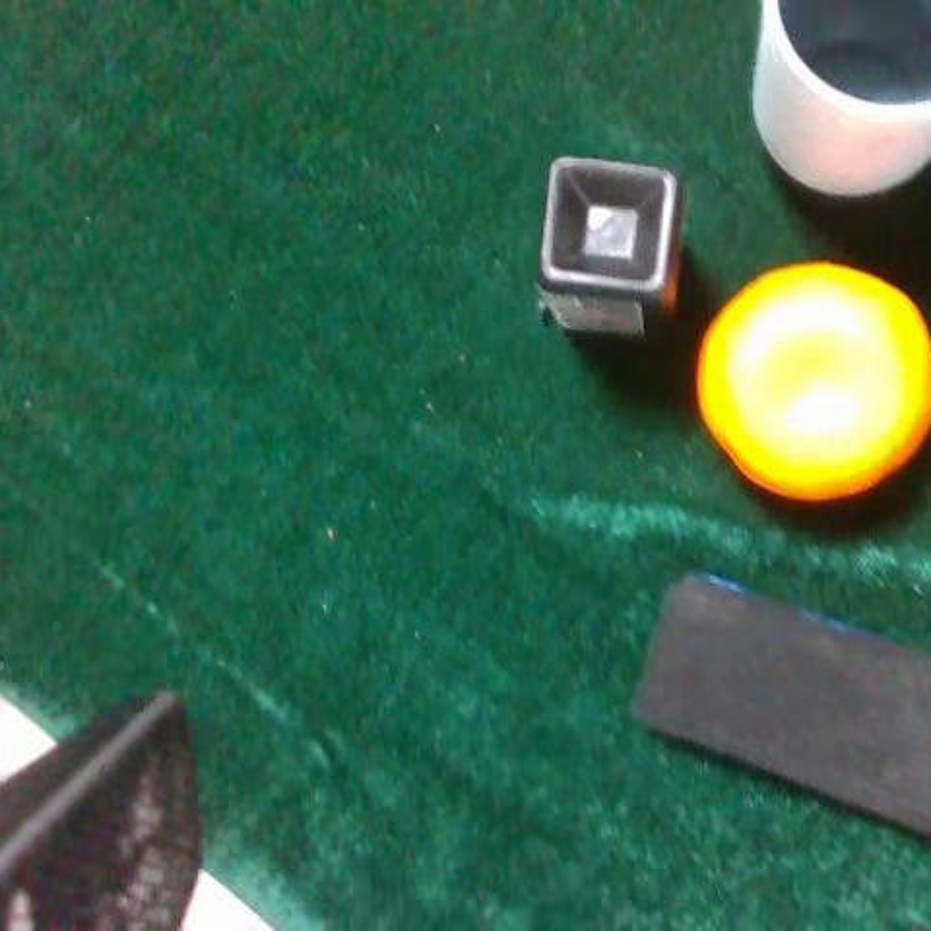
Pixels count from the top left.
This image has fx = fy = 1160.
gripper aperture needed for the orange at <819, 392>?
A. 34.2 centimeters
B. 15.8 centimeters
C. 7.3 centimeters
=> C
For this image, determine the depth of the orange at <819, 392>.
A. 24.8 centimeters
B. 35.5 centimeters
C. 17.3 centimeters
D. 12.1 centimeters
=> B
